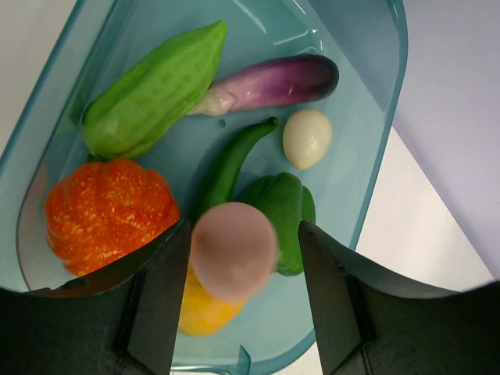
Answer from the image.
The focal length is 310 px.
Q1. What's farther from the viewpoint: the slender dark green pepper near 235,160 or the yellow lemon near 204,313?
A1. The slender dark green pepper is further.

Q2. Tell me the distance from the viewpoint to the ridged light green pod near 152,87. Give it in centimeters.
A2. 19.8 centimeters, roughly.

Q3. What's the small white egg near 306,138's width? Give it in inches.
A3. Roughly 1.9 inches.

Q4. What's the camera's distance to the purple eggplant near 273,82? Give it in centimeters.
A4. That's 26.5 centimeters.

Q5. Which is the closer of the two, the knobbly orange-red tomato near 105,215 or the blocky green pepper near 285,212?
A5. The closer one is the knobbly orange-red tomato.

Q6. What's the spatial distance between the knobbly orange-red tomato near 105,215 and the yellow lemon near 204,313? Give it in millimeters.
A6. Just about 90 millimeters.

